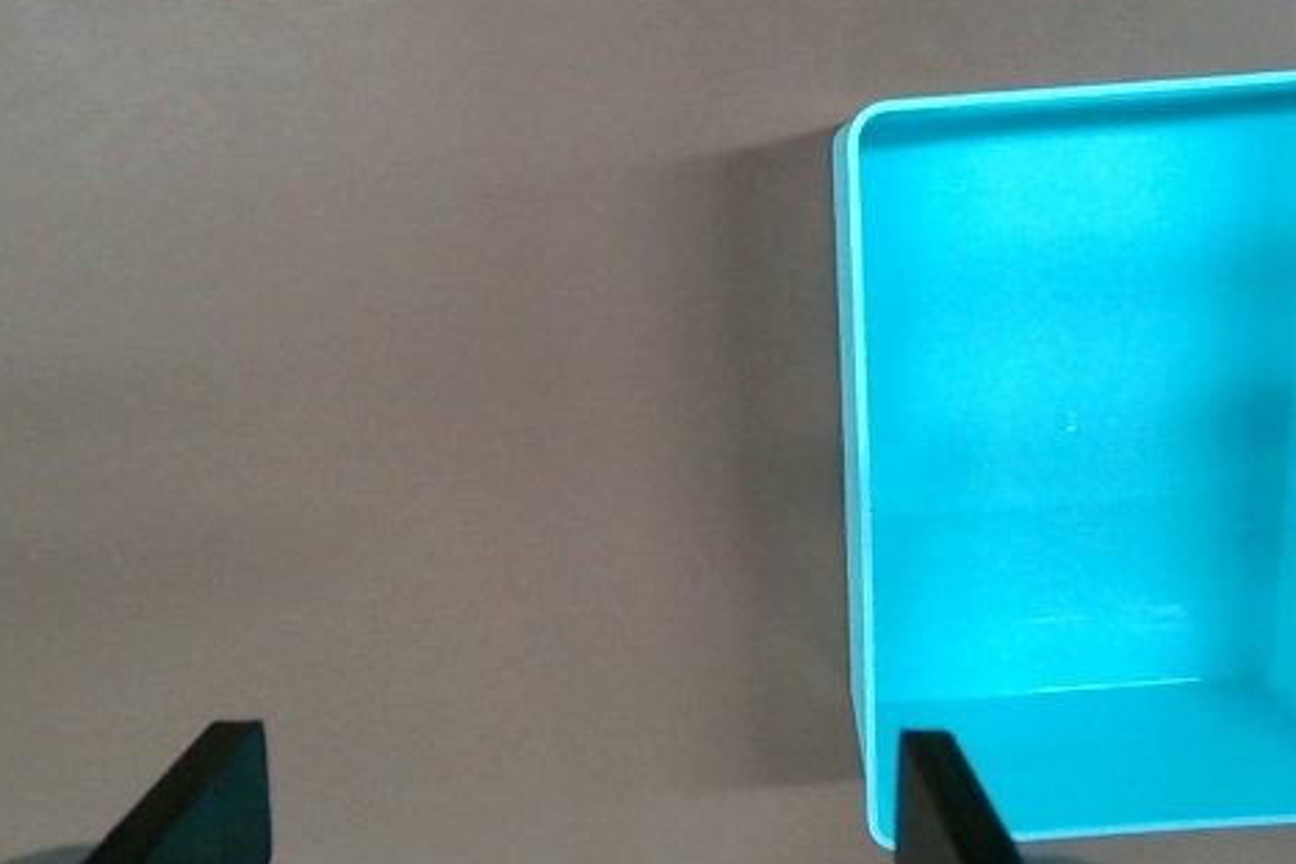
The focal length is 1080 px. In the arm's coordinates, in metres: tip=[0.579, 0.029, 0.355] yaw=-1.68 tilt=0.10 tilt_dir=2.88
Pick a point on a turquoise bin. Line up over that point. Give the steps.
Turquoise bin: at (1158, 322)
Going straight down, the gripper lands at: (643, 328)
Gap right in the picture ≈ 0.248 m
Gap up in the picture ≈ 0.001 m
Picture right, in the arm's axes = (cos(yaw), sin(yaw)) = (cos(-1.68), sin(-1.68)) = (-0.109, -0.994)
Picture up, in the arm's axes = (-sin(yaw), cos(yaw)) = (0.994, -0.109)
Move = gap right × picture right + gap up × picture up = 0.248 × (-0.109, -0.994) + 0.001 × (0.994, -0.109) = (-0.026, -0.247) m
Goal = tip + move = (0.579, 0.029) + (-0.026, -0.247) = (0.553, -0.218) m
Distance to move = √((-0.026)² + (-0.247)²) = 0.248 m
Lined up before moving (within 0.02 m)? 0.248 ≥ 0.02, so no
